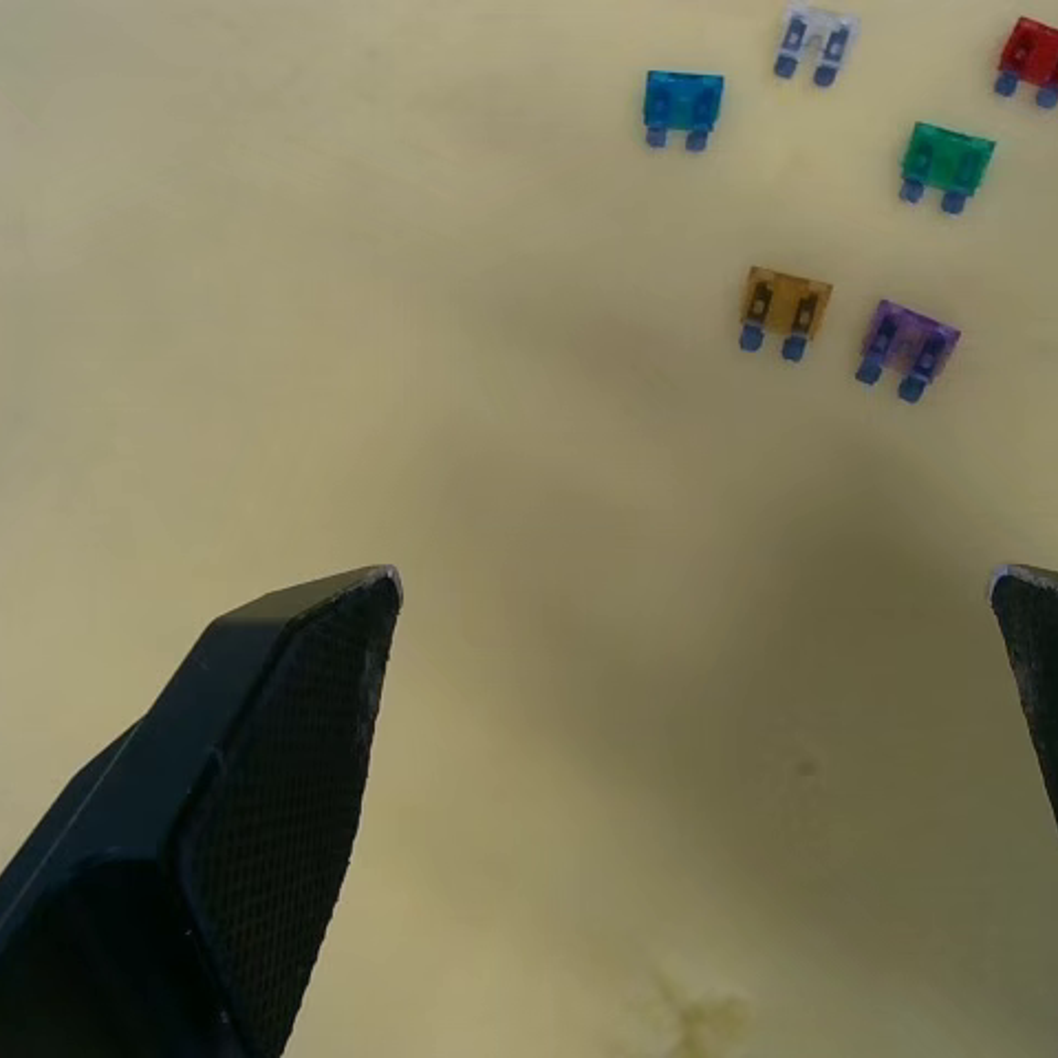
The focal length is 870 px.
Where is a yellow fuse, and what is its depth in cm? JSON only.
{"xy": [783, 303], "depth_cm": 18.8}
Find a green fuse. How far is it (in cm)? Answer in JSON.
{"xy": [946, 159], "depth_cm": 19.1}
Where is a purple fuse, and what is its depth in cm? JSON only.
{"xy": [911, 342], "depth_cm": 18.2}
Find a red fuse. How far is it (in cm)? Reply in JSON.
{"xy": [1043, 56], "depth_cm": 19.5}
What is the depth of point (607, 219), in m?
0.20
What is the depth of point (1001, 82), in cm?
19.6
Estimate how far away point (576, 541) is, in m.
0.17
